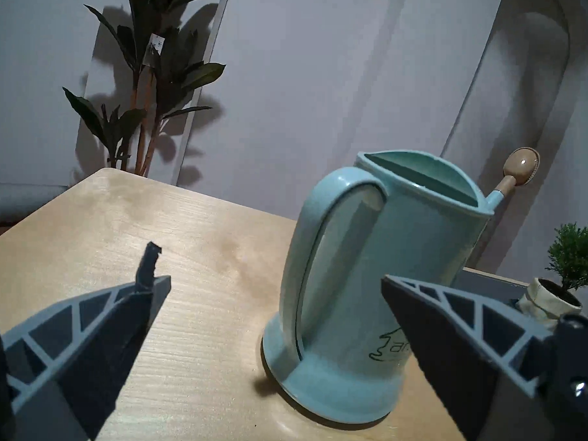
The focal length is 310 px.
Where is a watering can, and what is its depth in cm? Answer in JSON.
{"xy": [401, 213], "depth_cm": 20.5}
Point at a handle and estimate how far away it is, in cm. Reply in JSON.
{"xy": [332, 189], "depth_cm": 18.7}
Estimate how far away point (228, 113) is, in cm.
164.9
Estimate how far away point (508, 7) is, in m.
1.572
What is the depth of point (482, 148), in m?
1.840
